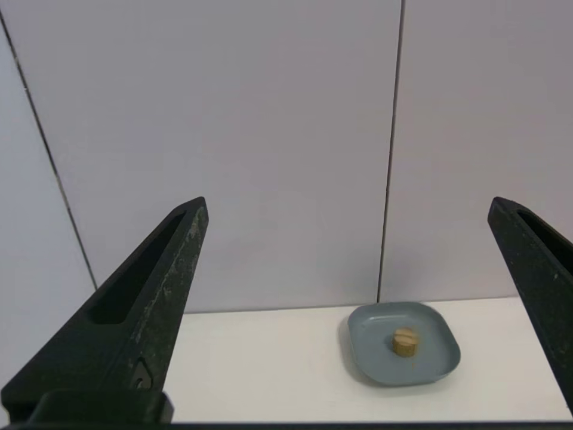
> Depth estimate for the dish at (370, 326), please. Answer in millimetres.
532 millimetres
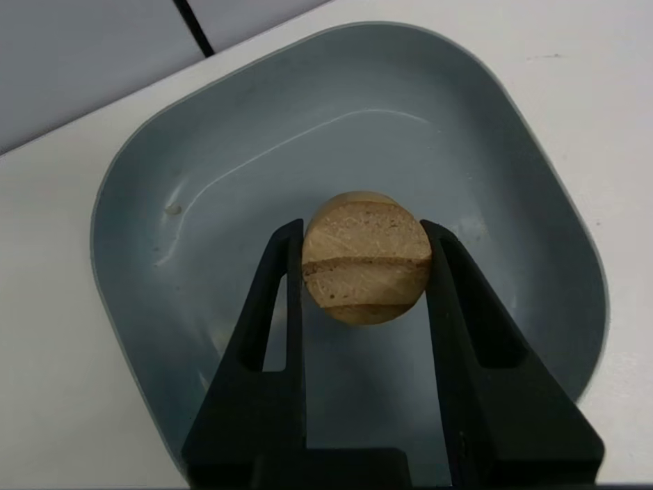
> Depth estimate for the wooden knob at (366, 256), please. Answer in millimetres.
106 millimetres
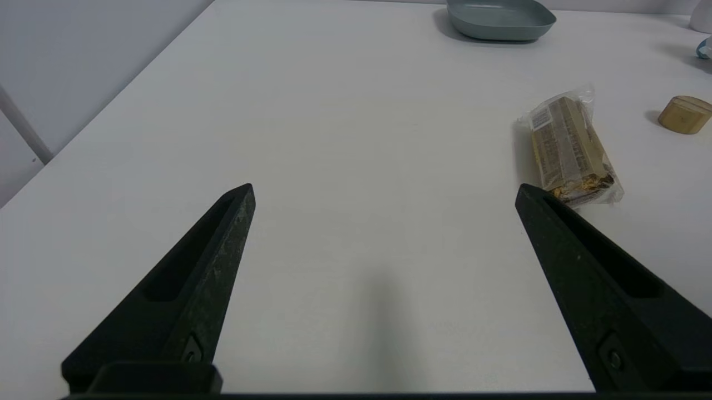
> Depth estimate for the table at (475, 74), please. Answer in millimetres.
386 millimetres
